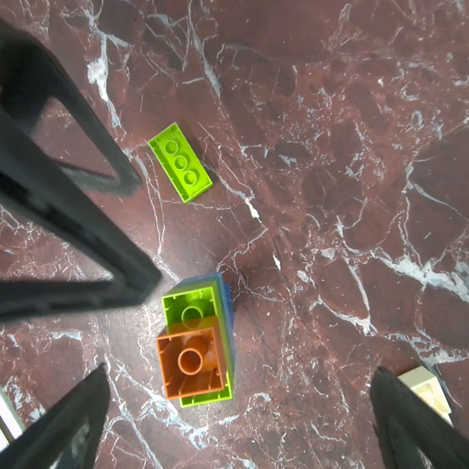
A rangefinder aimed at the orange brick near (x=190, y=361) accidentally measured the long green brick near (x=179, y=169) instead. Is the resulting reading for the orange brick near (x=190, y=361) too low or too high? too high
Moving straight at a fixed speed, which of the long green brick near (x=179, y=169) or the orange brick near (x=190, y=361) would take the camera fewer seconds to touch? the orange brick
